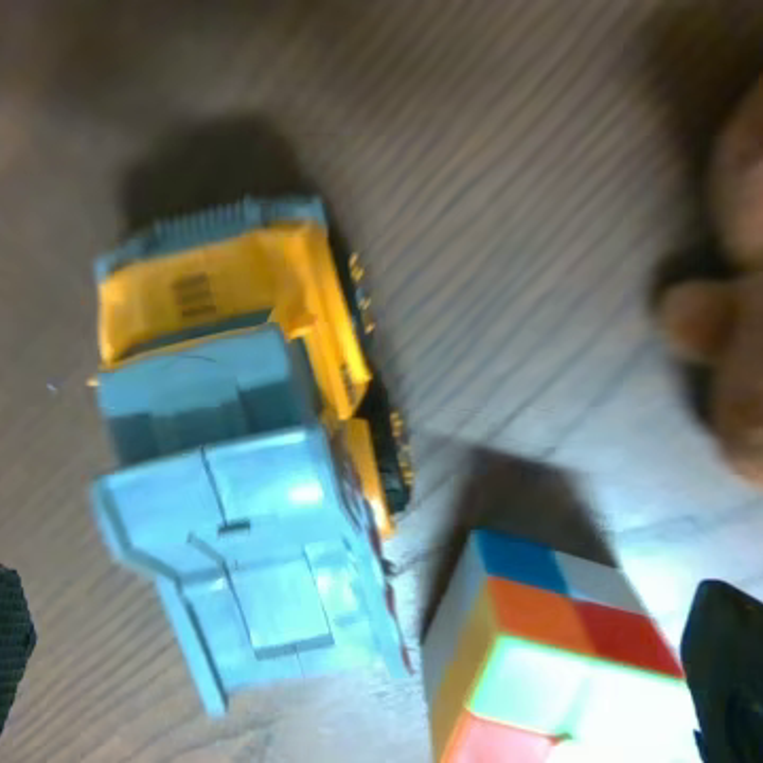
Would shifting the gripper to the left, as the camera sees it, shrink its sideways misalignment with the multicoloured cube at pixel (552, 670)?

no

If a marble started at the multicoloured cube at pixel (552, 670) and rolled straight toward the left edge of the photo, would it cross the photo's centre line?

yes

